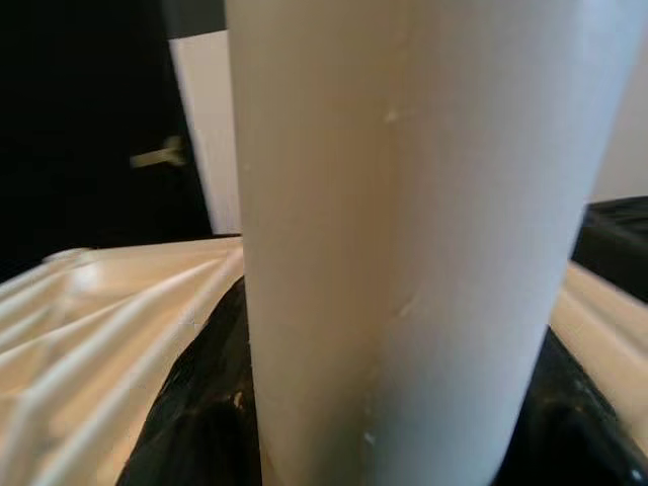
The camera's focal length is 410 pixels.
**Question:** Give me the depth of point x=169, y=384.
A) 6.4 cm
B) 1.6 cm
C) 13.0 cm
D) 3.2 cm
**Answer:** A) 6.4 cm

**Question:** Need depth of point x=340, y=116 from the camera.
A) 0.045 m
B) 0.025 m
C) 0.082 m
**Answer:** A) 0.045 m

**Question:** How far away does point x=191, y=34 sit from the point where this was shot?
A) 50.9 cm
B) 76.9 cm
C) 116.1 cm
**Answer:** B) 76.9 cm

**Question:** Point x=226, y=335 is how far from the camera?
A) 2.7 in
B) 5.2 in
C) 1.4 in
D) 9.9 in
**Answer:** A) 2.7 in

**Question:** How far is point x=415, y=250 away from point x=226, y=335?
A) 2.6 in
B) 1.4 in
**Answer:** B) 1.4 in

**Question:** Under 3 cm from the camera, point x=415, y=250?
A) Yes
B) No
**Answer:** B) No

